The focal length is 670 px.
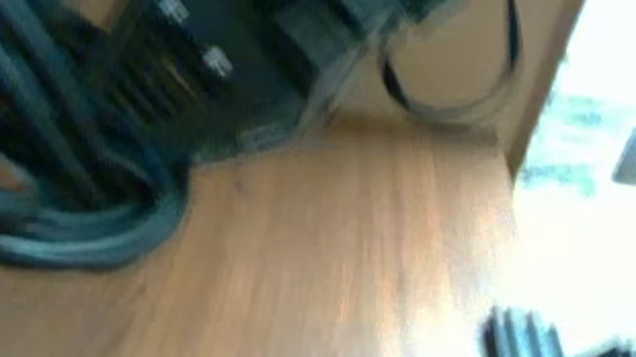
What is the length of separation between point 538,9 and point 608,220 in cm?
170.4

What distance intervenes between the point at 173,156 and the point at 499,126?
778 mm

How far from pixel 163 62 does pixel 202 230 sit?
1.652ft

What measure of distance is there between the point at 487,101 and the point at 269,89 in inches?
29.45

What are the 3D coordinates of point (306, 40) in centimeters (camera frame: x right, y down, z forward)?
(-0.3, -3.7, 17.6)

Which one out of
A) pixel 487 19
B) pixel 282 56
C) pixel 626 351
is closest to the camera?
pixel 282 56

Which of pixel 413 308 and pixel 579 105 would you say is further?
pixel 579 105

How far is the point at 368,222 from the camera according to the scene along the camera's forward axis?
73.3cm

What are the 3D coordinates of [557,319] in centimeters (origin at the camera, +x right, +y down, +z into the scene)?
(21.8, 12.9, 62.7)

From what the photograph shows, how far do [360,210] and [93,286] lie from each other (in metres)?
0.299

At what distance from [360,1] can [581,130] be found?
230.3cm

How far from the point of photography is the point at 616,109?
7.411 feet

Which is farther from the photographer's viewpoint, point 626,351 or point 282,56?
point 626,351

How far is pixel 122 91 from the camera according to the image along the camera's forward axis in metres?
0.203

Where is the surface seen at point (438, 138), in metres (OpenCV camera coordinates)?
(0.157, -0.053, 0.895)

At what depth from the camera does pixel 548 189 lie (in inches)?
96.00

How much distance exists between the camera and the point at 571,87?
2.209 meters

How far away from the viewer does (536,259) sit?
2.360 feet

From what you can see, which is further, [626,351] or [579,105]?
[579,105]

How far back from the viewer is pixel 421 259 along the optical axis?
69.7cm

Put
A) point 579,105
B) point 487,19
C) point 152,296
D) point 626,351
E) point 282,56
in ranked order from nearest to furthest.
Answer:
point 282,56
point 626,351
point 152,296
point 487,19
point 579,105

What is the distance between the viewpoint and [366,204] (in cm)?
75.9

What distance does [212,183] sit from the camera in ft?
2.489
